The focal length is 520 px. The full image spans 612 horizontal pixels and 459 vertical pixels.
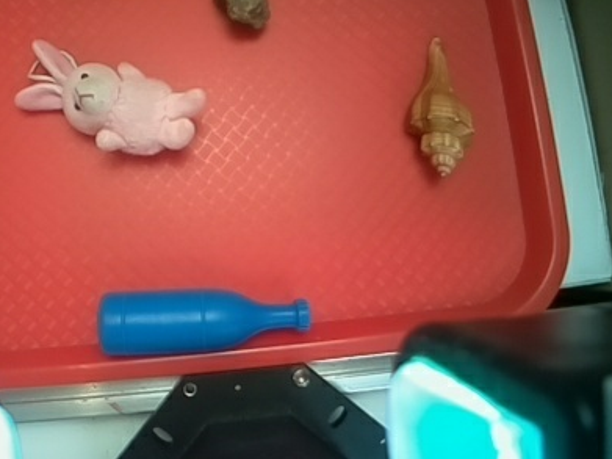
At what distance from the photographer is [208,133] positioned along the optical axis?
0.947 feet

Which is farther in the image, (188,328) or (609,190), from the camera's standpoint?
(609,190)

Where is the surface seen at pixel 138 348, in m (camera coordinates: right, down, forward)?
(-0.084, 0.061, 0.254)

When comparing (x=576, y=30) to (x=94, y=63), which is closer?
(x=94, y=63)

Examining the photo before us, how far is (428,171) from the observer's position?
31.2cm

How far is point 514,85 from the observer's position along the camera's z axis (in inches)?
12.63

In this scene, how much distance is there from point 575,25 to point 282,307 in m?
0.261

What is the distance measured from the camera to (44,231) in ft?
0.875

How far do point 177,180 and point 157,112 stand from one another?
4.4cm

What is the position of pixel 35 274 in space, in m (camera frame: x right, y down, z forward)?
(-0.147, 0.026, 0.265)

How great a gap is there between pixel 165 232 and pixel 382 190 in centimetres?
12.6

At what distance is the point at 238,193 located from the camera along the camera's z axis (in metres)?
0.290

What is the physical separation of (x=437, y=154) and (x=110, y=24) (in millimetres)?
198

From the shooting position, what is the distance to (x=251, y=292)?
28.8 centimetres

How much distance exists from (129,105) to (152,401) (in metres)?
0.158

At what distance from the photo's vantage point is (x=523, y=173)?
0.321 m

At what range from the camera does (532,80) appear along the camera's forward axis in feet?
1.033

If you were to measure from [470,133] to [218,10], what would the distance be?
0.158 meters

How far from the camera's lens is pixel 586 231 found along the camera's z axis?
0.340 meters

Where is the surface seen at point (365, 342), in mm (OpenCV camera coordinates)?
(32, 60, 287)

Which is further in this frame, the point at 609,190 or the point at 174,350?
the point at 609,190
